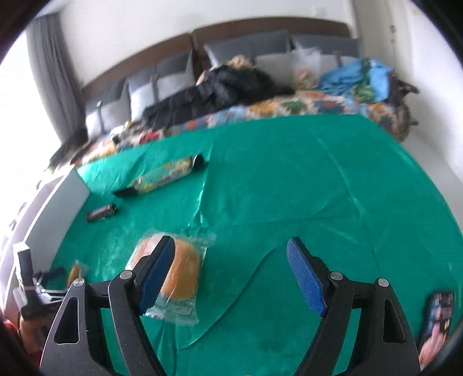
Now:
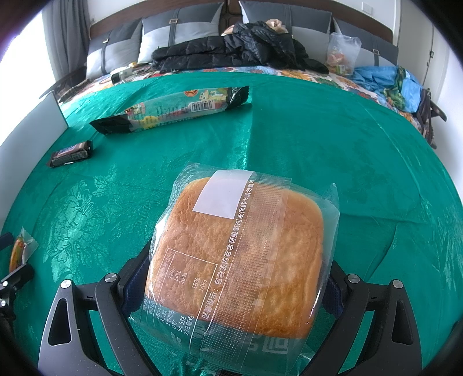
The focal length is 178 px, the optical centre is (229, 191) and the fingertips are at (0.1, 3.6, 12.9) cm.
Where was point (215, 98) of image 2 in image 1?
[184, 165]
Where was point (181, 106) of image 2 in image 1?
[165, 175]
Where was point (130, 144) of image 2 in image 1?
[140, 203]
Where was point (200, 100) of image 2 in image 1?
[175, 169]
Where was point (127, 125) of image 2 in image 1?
[135, 192]
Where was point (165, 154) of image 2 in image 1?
[160, 207]
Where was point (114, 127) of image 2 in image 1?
[127, 194]
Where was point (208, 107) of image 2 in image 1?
[181, 173]
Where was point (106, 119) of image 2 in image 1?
[121, 189]
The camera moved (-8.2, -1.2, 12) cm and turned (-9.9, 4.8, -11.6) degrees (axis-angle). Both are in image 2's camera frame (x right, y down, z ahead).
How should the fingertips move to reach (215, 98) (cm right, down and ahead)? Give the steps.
Match in image 1: (184, 165)
Lens distortion: large, but it has little effect on this depth
Corrected for the turn = (184, 165) rotated by (9.9, -4.8, 11.6) degrees = (175, 121)
Shift in x = 175 - 215 = -40 px
Pixels from centre = 175 - 229 = -54 px
Depth = (focal length × move right - pixels from centre × move ahead) / shift = (178 × (-8.2) - (-54) × 12) / (-40) = (-1459.6 - (-648)) / (-40) = -811.6 / (-40) = 20.3 cm
Right of the camera ≈ -1.8 cm
Down from the camera ≈ -11.7 cm
From the fingertips = (right, down, depth) - fingertips = (-1.8, -11.7, 20.3) - (0.1, 3.6, 12.9) = (-1.9, -15.3, 7.4) cm
Between the fingers? no
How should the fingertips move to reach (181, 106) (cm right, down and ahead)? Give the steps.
Match in image 1: (165, 175)
Lens distortion: large, but it has little effect on this depth
Corrected for the turn = (165, 175) rotated by (9.9, -4.8, 11.6) degrees = (153, 127)
Shift in x = 153 - 181 = -28 px
Pixels from centre = 153 - 229 = -76 px
Depth = (focal length × move right - pixels from centre × move ahead) / shift = (178 × (-8.2) - (-76) × 12) / (-28) = (-1459.6 - (-912)) / (-28) = -547.6 / (-28) = 19.6 cm
Right of the camera ≈ -5.9 cm
Down from the camera ≈ -10.4 cm
From the fingertips = (right, down, depth) - fingertips = (-5.9, -10.4, 19.6) - (0.1, 3.6, 12.9) = (-6.0, -14.0, 6.7) cm
Between the fingers? no
